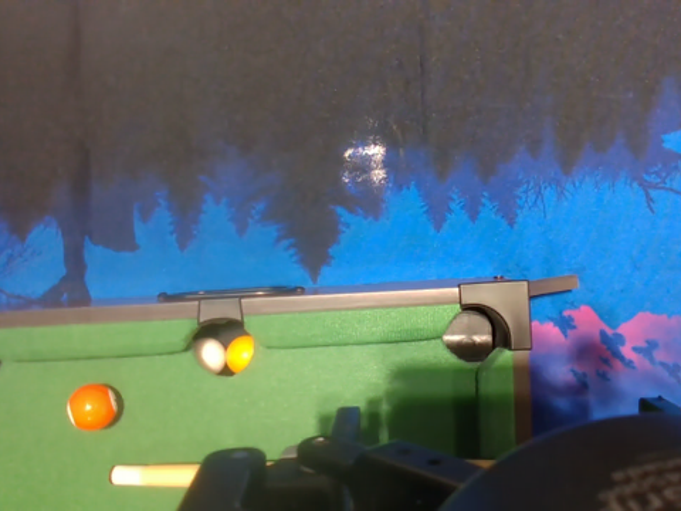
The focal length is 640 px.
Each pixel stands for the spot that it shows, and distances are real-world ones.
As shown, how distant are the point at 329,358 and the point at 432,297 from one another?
0.072m

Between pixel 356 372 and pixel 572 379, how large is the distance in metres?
0.150

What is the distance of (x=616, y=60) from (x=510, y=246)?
14.0 cm

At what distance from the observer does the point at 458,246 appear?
1.380 ft

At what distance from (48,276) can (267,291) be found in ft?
0.487

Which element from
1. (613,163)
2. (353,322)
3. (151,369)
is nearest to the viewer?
(353,322)

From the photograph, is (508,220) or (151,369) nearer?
(151,369)

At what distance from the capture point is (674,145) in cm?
40.9

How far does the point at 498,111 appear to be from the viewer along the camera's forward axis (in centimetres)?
41.7

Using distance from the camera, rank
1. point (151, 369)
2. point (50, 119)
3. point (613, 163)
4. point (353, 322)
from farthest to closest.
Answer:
point (50, 119), point (613, 163), point (151, 369), point (353, 322)

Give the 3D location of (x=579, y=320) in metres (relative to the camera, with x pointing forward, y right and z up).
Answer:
(0.416, 0.158, -0.043)

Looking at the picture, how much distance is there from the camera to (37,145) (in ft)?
1.445

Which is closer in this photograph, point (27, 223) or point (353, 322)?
point (353, 322)

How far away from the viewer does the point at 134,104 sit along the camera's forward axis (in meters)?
0.435

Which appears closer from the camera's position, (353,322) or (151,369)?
(353,322)

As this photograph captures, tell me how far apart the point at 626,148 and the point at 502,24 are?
0.376 ft

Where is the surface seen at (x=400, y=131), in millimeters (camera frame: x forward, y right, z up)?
(422, 40, 82)

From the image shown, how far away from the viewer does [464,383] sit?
1.219 feet

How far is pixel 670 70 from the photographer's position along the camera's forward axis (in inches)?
16.06

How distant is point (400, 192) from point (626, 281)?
0.161m

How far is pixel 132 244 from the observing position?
0.438m

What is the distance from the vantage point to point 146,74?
434mm

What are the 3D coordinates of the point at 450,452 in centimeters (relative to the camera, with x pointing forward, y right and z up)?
(37.5, 6.5, -11.6)
